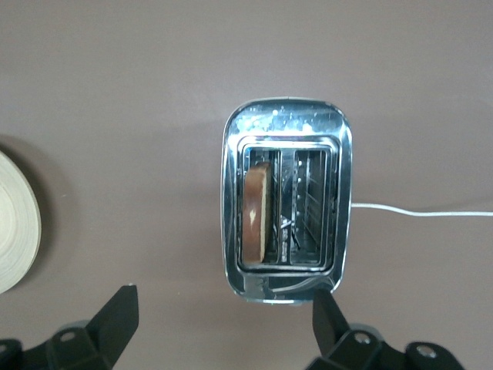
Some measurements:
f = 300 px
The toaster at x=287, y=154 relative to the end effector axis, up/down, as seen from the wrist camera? 75 millimeters up
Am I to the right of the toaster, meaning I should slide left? nope
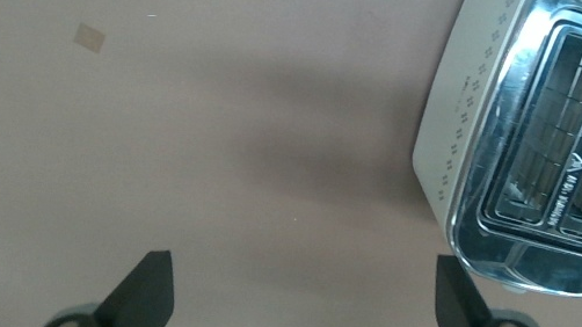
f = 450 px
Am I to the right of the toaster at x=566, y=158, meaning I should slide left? nope
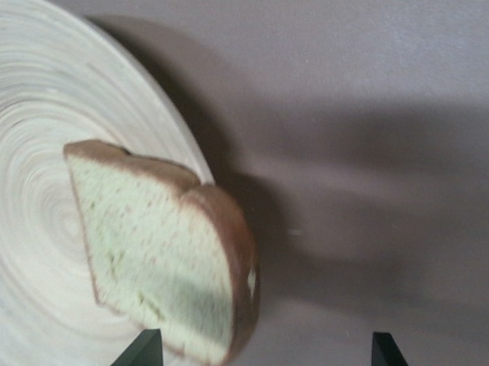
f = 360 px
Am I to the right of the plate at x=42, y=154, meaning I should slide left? yep
